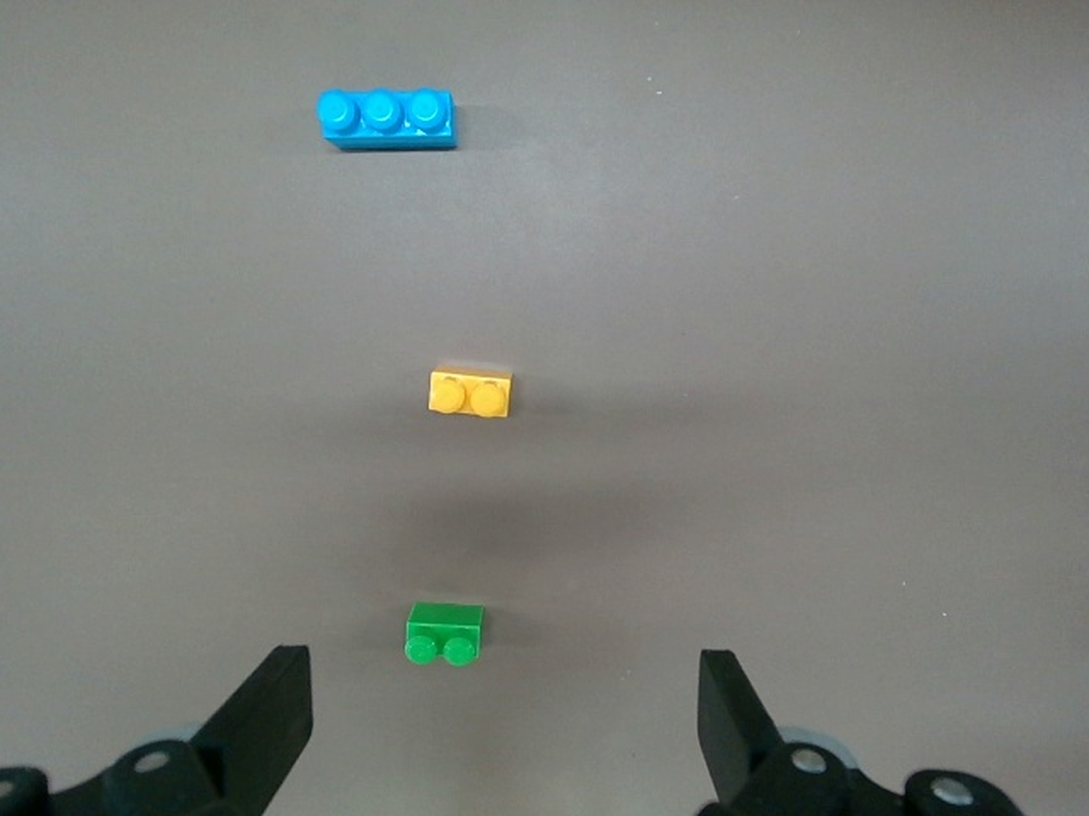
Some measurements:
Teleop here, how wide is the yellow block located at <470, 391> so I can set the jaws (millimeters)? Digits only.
35
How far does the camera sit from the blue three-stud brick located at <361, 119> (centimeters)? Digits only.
47.3
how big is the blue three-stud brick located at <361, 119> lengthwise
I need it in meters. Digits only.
0.093
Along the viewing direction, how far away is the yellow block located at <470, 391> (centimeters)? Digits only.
52.1
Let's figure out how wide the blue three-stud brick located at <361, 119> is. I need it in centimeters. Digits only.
4.0
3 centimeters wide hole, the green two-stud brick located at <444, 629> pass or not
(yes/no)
No
